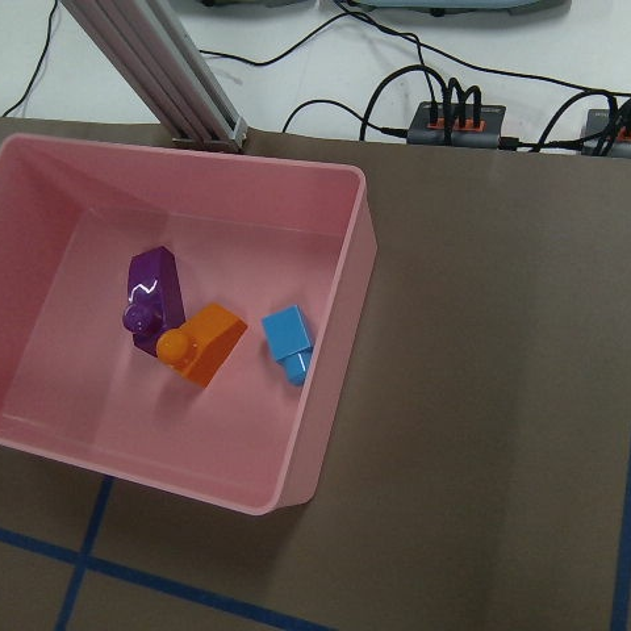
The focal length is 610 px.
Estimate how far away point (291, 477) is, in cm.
38.5
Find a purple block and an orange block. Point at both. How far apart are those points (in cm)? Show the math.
Purple block: pixel (154, 312), depth ≈ 47.6 cm
Orange block: pixel (195, 349), depth ≈ 46.8 cm
Offset across the image ≈ 4.4 cm
Depth offset = 47.6 - 46.8 = 0.8 cm
Distance = sqrt(offset across the image^2 + depth offset^2) = sqrt(4.4^2 + 0.8^2) = 4.5 cm
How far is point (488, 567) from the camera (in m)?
0.417
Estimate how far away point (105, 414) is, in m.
0.515
